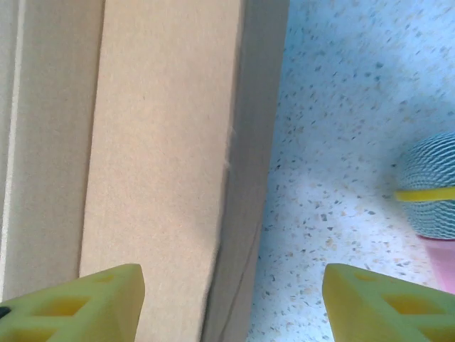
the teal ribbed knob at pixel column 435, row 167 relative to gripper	right: 9 cm, up: 2 cm, forward: 5 cm
